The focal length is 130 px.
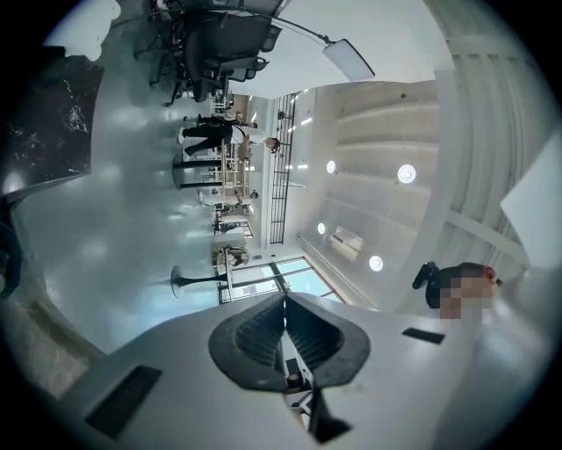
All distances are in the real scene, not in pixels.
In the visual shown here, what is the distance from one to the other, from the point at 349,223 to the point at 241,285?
18.101 ft

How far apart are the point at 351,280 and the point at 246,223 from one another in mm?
7474

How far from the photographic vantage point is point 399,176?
2.909 metres

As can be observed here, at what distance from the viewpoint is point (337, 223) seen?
6.529 m

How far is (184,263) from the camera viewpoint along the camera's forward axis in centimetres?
194.3

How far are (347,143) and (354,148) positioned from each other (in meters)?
0.585

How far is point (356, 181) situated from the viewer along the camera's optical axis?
5428 mm

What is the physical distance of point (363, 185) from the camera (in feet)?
16.774

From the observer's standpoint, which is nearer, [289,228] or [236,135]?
[236,135]

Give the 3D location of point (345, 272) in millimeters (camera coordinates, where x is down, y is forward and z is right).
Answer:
(1993, 5461, 2825)

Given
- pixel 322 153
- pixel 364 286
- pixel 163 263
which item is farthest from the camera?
pixel 322 153

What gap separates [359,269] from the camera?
5.108 m

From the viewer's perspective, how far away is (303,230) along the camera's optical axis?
8.101 metres

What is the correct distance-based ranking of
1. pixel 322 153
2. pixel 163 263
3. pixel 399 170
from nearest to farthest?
1. pixel 163 263
2. pixel 399 170
3. pixel 322 153

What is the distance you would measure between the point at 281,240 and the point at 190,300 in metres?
6.007

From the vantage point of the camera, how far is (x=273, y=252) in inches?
269.89

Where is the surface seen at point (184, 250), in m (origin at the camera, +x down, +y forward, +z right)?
(0.416, 2.036, -1.735)

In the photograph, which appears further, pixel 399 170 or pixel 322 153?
pixel 322 153

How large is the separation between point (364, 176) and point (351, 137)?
2201 millimetres

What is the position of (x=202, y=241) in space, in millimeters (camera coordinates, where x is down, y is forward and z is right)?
(421, 3718, -2462)

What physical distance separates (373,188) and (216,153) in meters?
7.647

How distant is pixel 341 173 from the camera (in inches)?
243.25
